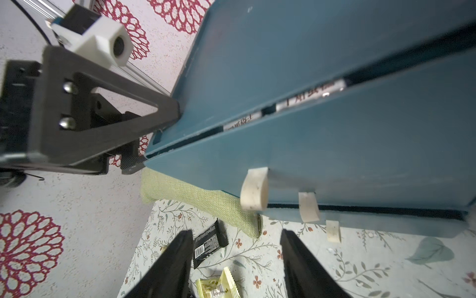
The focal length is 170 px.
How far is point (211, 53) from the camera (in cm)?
15.5
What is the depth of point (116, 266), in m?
0.57
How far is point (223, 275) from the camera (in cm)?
26.7
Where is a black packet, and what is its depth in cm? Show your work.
Location: (210, 240)
Edges: (199, 235), (212, 253)
Apparent span = √((212 − 199)² + (253 − 235)²) = 22 px
True span ≈ 4.6 cm
Depth = focal length × true span / apparent span = 170 × 4.6 / 22 = 35.5 cm
